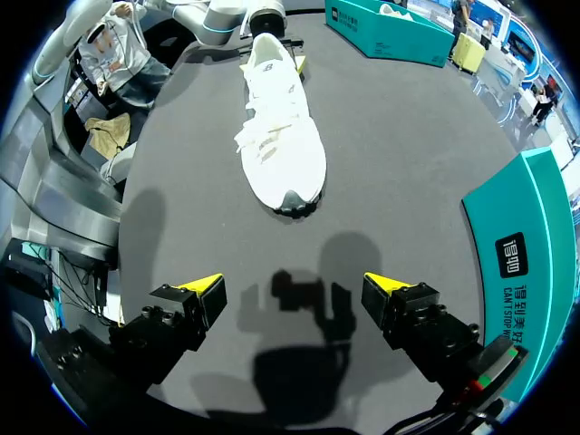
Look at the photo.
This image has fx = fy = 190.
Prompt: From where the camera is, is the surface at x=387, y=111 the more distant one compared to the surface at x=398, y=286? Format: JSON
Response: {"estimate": true}

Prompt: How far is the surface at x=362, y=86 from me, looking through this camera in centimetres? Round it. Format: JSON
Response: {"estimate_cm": 31}

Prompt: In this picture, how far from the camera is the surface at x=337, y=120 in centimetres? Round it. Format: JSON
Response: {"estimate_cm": 28}

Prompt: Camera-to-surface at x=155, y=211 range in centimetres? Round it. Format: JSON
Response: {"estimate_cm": 26}

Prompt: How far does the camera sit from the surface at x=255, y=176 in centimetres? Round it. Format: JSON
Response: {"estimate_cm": 21}

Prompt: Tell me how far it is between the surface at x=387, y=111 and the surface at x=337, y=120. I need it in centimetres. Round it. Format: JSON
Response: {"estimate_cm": 10}

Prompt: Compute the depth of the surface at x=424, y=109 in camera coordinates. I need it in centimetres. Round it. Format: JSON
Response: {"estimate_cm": 28}

